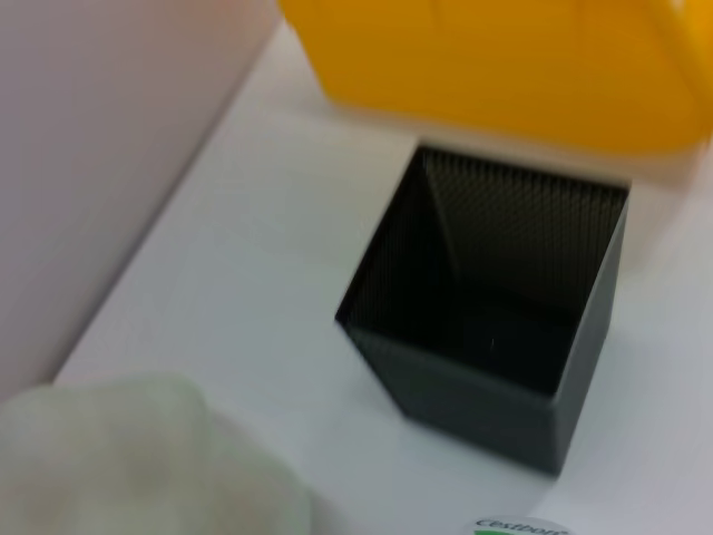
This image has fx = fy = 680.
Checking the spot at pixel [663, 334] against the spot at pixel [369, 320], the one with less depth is the spot at pixel [369, 320].
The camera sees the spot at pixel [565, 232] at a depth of 25.0 centimeters.
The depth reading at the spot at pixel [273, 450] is 32.2 centimeters.
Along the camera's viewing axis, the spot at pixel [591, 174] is 34.8 centimeters out.
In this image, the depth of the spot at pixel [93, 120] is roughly 34.8 centimeters.
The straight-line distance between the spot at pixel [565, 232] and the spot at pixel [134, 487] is 22.3 centimeters.
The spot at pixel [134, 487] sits 31.8 centimeters from the camera.
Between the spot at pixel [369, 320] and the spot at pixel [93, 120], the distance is 19.9 centimeters.
